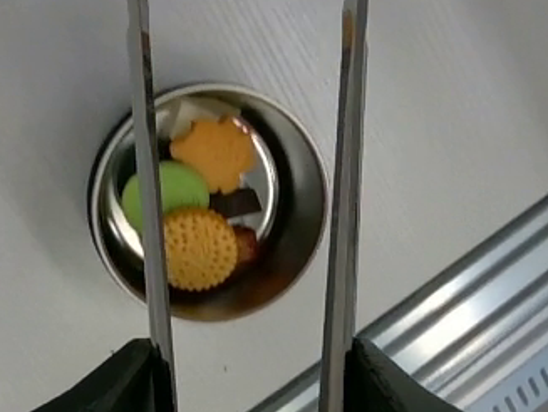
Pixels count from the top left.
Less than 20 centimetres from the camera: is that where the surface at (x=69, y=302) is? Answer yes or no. no
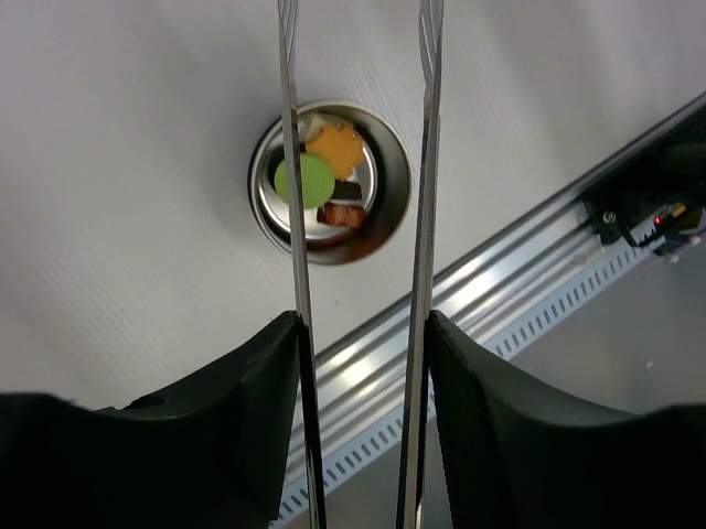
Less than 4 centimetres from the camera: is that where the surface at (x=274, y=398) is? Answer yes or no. no
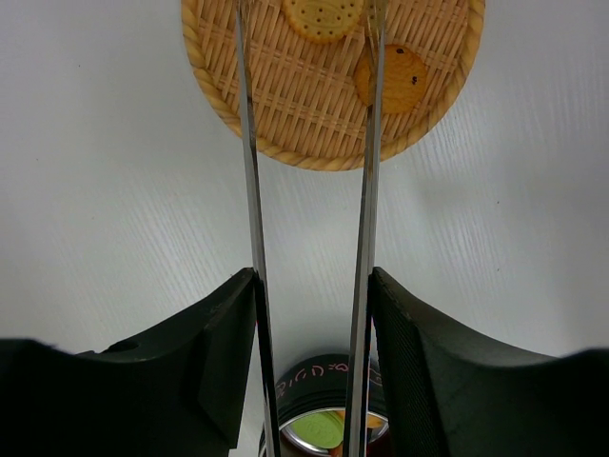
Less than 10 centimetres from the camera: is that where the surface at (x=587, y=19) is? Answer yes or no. no
